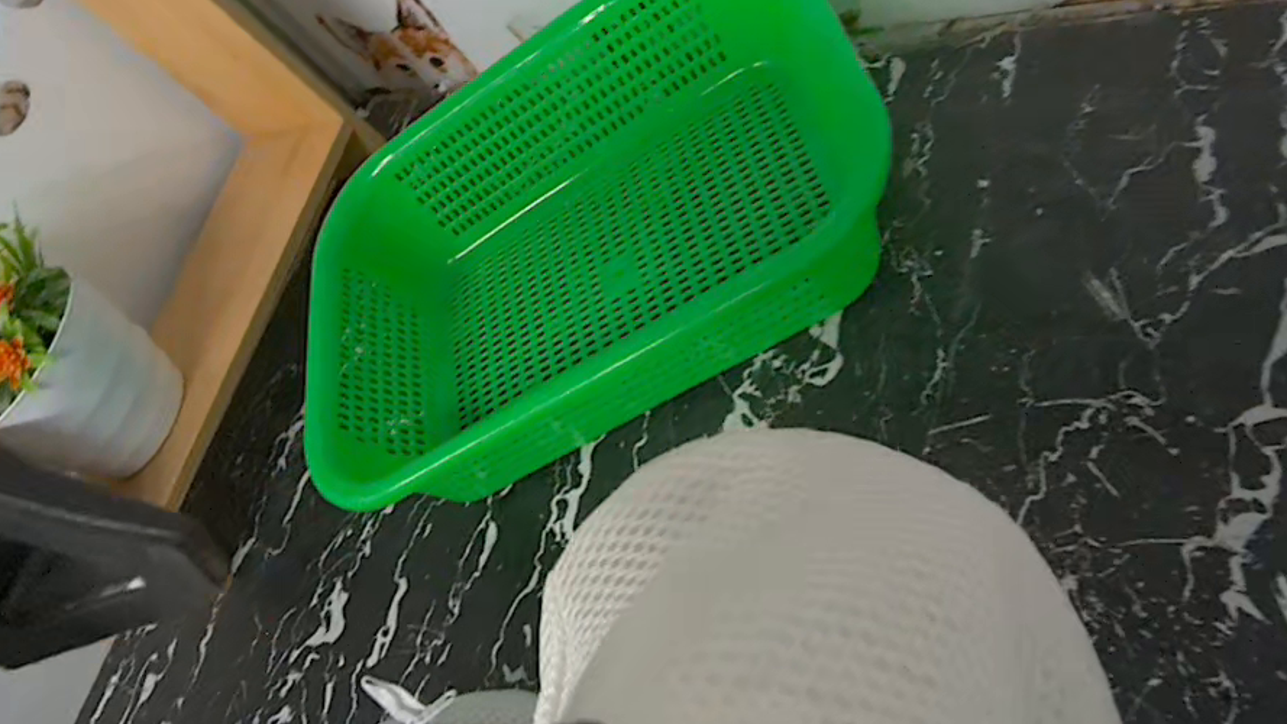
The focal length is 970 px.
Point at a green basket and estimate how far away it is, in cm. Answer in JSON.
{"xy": [618, 215], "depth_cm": 67.0}
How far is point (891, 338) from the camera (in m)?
0.509
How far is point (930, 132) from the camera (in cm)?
55.9
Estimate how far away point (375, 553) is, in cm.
65.3
